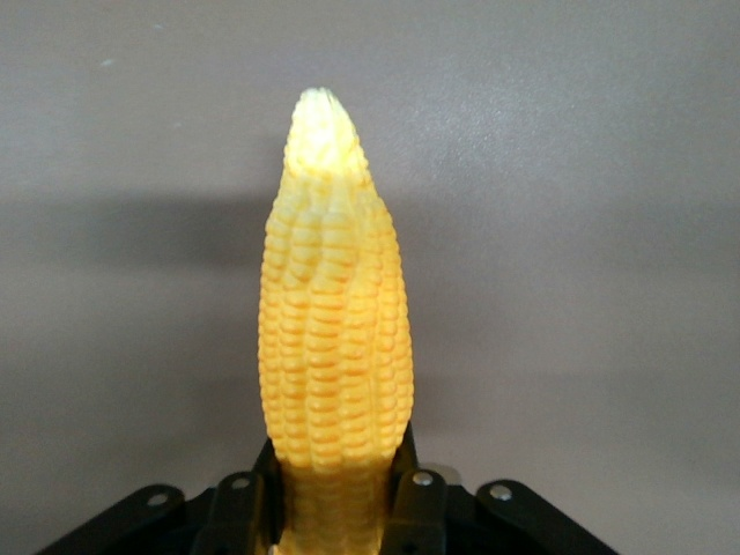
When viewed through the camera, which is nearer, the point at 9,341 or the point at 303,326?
the point at 303,326

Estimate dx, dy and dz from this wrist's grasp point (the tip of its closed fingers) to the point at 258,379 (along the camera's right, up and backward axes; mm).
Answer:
(-40, 15, -35)

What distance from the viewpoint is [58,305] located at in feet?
0.63

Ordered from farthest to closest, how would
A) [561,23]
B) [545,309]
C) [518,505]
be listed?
1. [545,309]
2. [561,23]
3. [518,505]

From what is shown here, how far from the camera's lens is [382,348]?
0.405 feet

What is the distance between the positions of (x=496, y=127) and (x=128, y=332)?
0.18 meters

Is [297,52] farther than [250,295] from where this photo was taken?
No

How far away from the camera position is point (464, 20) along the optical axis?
16.6 centimetres

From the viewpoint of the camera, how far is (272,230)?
0.12 metres

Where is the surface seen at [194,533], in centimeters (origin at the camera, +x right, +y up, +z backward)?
(-4.2, -5.9, -10.3)

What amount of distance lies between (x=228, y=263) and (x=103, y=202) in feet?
0.18

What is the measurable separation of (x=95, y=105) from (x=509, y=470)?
23.7cm

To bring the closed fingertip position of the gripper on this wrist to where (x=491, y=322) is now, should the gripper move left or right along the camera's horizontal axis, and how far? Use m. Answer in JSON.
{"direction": "right", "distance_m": 0.062}

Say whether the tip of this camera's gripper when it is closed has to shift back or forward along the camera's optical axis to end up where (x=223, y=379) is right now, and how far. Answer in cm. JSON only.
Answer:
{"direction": "forward", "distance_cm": 3.5}

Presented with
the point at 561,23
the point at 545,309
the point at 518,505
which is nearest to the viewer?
the point at 518,505

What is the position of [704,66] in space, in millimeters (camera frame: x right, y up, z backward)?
(127, 82, -170)

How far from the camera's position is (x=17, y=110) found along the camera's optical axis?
0.17m

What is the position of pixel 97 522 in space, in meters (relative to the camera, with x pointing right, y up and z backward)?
(-0.062, -0.055, -0.100)

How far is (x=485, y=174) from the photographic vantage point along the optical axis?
0.18 m

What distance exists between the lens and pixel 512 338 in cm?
19.5

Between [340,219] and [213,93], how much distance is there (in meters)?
0.10

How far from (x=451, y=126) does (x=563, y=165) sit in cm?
4.8

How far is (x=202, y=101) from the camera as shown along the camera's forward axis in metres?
0.17

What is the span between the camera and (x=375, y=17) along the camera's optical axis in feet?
0.54

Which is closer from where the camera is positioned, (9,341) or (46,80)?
(46,80)

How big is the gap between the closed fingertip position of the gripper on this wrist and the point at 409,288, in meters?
0.07

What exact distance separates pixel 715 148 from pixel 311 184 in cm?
16.6
